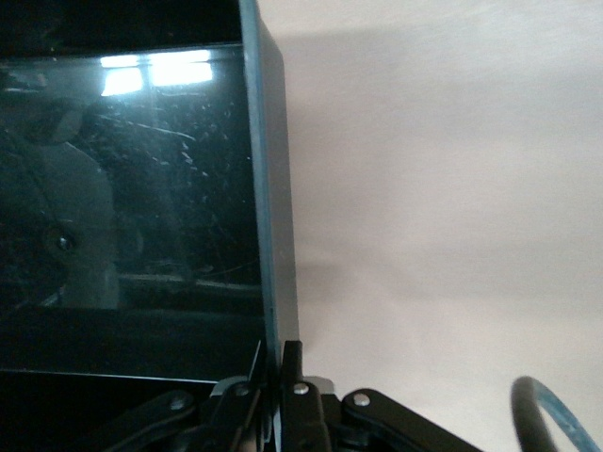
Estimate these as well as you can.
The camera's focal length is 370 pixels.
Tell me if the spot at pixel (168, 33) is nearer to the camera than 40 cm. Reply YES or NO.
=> YES
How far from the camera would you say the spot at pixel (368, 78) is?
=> 18.5 cm
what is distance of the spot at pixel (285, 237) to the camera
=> 15.4 cm
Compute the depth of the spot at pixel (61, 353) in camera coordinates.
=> 27.4 cm
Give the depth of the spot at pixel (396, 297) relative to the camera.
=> 23.3 cm
